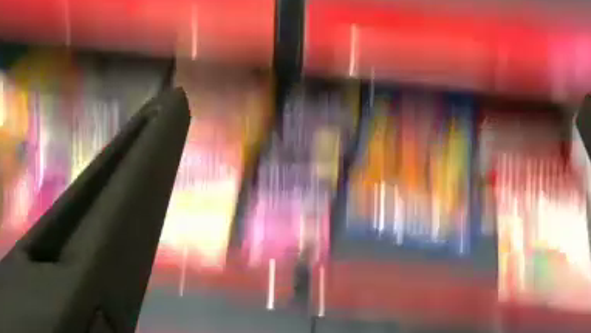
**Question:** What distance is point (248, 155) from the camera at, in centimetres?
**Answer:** 65.5

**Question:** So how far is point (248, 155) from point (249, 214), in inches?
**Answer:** 3.1

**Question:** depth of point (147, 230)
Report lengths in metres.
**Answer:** 0.105

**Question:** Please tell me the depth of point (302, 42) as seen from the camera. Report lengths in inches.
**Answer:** 11.0

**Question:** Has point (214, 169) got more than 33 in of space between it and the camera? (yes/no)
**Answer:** no

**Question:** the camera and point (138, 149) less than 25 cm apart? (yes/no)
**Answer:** yes

